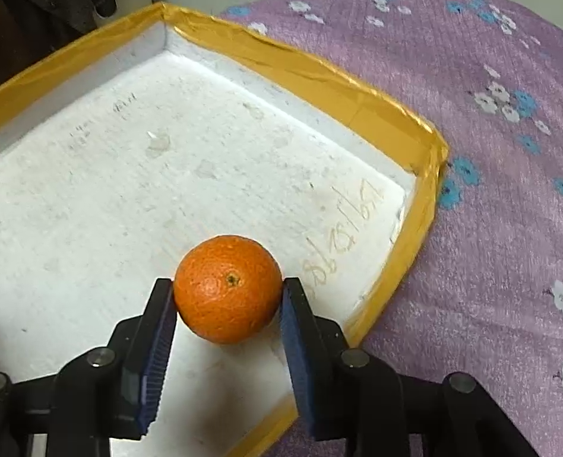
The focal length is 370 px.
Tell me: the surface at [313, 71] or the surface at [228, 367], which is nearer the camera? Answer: surface at [228, 367]
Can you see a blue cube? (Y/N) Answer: N
